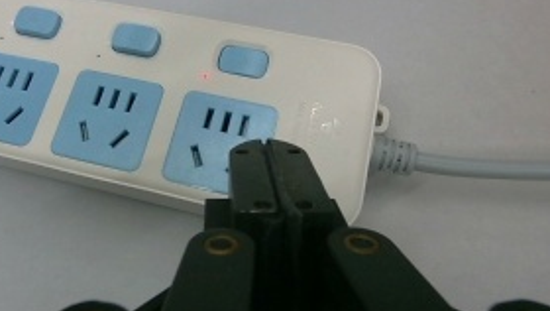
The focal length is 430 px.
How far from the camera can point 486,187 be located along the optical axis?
0.578ft

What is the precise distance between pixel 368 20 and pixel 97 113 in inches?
4.95

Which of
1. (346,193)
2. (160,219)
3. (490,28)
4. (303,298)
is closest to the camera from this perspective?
(303,298)

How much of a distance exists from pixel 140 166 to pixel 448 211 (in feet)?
0.388

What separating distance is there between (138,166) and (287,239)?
0.080m

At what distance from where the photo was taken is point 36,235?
0.163 metres

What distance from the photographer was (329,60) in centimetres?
15.7

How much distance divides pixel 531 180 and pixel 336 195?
0.073 m

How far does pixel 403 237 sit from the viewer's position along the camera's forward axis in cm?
16.9

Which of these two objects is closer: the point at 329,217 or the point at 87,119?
the point at 329,217

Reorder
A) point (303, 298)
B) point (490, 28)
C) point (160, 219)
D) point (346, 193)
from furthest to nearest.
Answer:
point (490, 28), point (160, 219), point (346, 193), point (303, 298)

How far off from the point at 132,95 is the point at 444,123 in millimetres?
126

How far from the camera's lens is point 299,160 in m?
0.103

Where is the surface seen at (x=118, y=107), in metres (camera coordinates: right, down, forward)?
(-0.057, -0.017, 0.149)

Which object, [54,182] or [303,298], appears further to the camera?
[54,182]

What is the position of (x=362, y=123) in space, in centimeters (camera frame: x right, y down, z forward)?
(2.9, -1.1, 15.0)

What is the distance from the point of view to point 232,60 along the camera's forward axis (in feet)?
0.512

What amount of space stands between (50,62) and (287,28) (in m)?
0.103

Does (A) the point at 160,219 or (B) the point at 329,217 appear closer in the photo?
(B) the point at 329,217

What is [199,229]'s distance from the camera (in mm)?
167

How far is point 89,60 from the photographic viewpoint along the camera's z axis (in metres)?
0.155

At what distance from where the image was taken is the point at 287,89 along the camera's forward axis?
153 millimetres

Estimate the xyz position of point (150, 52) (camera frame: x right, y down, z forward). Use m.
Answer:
(-0.047, -0.039, 0.155)
